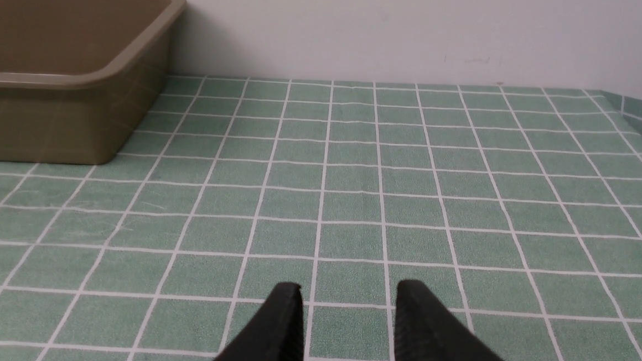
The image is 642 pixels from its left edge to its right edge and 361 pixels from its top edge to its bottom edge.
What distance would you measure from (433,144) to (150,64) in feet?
0.944

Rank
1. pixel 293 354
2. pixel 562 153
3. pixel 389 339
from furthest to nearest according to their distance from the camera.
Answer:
pixel 562 153 > pixel 389 339 > pixel 293 354

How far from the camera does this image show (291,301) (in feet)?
0.337

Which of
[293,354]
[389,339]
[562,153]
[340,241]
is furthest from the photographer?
[562,153]

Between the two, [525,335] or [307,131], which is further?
[307,131]

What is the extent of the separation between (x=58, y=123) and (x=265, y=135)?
0.178 meters

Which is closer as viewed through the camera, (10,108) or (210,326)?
(210,326)

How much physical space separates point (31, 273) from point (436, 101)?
41.5cm

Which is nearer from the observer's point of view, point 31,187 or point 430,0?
point 31,187

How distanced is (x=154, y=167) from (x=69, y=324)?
17.2 centimetres

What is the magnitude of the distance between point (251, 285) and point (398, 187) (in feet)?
0.521

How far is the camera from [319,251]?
35.8 centimetres

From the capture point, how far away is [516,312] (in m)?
0.312

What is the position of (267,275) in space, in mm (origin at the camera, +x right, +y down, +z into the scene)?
(-36, 64, 338)

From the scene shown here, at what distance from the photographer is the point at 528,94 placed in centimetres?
56.8

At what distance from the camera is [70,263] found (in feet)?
1.149

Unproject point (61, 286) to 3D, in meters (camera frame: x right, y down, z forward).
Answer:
(-0.170, 0.069, 0.334)

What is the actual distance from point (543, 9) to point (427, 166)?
23.3cm

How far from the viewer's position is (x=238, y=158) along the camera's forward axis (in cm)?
46.2

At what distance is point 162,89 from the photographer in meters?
0.568

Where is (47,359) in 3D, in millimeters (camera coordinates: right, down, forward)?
(-154, 101, 287)

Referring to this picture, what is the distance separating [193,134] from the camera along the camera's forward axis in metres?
0.497

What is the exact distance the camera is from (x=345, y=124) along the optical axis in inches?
20.32
